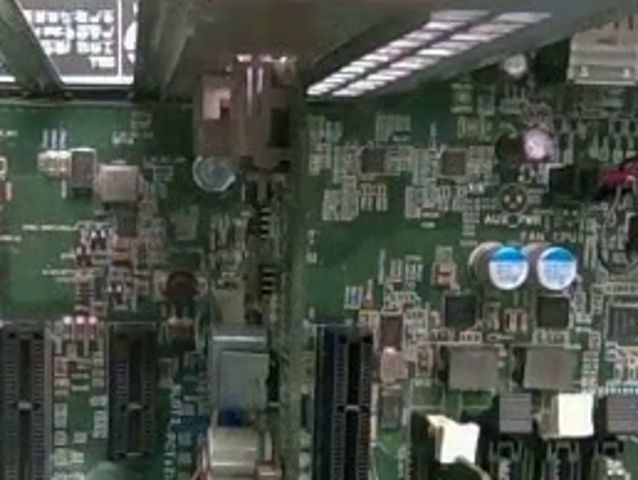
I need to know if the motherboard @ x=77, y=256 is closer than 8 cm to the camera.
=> No.
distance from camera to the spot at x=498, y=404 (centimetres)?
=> 18.3 cm.
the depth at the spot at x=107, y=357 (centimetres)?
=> 18.3 cm.
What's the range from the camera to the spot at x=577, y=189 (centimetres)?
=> 18.9 cm.
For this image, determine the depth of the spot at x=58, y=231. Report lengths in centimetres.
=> 18.1 cm.
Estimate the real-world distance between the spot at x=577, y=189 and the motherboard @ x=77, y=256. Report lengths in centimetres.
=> 9.4 cm.
